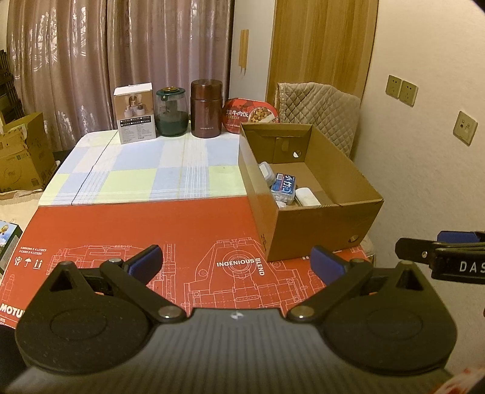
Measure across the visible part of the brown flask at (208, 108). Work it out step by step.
Physical span ≈ 10.7 cm
Edges: (190, 108), (222, 108)
Apparent span = 222 - 190 = 32 px
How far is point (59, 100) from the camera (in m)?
1.252
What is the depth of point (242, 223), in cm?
47.4
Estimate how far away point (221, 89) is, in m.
0.710
